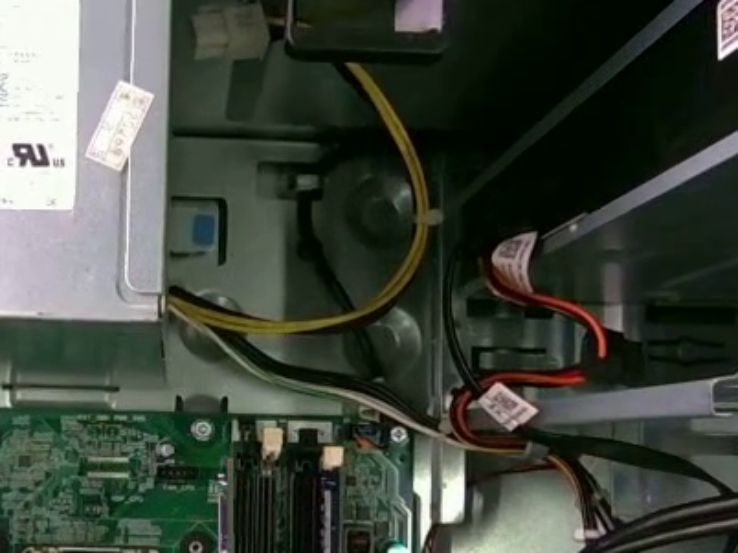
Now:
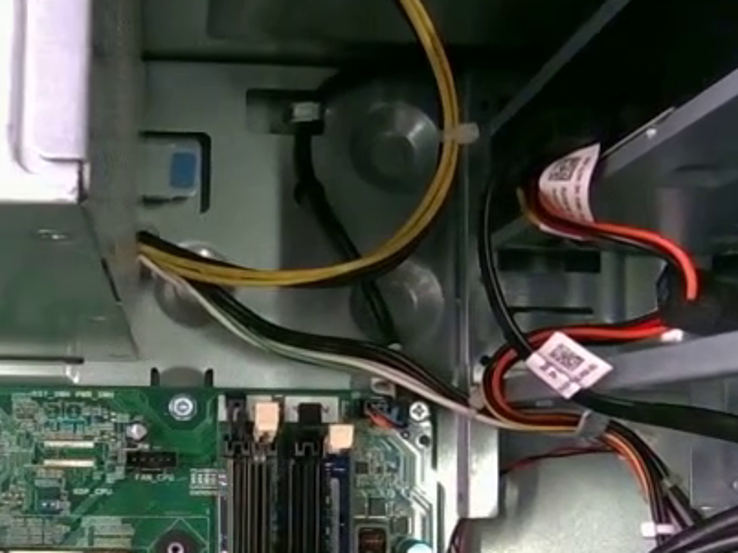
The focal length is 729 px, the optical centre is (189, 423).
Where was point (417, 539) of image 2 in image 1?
[395, 540]
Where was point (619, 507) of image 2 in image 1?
[567, 515]
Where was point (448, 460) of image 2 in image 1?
[424, 475]
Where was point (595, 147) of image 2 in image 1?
[533, 234]
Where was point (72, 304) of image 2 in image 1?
[128, 360]
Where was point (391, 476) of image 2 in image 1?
[375, 488]
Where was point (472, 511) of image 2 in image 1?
[443, 517]
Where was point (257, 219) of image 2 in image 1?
[266, 271]
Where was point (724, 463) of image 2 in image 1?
[639, 482]
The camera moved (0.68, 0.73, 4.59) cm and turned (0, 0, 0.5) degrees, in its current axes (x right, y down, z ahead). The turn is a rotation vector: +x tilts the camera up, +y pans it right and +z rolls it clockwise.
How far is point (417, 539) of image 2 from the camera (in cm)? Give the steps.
Same point in image 1: (395, 540)
Lens distortion: small
Corrected for the turn = (395, 540) rotated by (0, 0, -0.5) degrees = (396, 538)
Parallax in x = 396 - 417 = -21 px
Pixels from centre = 396 - 189 = 207 px
Depth = (focal length × move right - pixels from centre × move ahead) / parallax = (729 × 0.68 - 207 × 4.59) / (-21) = (495.72 - 950.13) / (-21) = -454.41 / (-21) = 21.6 cm
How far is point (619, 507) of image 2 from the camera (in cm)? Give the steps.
Same point in image 1: (567, 515)
Lens distortion: small
Corrected for the turn = (567, 515) rotated by (0, 0, -0.5) degrees = (568, 512)
Parallax in x = 568 - 619 = -51 px
Pixels from centre = 568 - 189 = 379 px
Depth = (focal length × move right - pixels from centre × move ahead) / parallax = (729 × 0.68 - 379 × 4.59) / (-51) = (495.72 - 1739.61) / (-51) = -1243.89 / (-51) = 24.4 cm
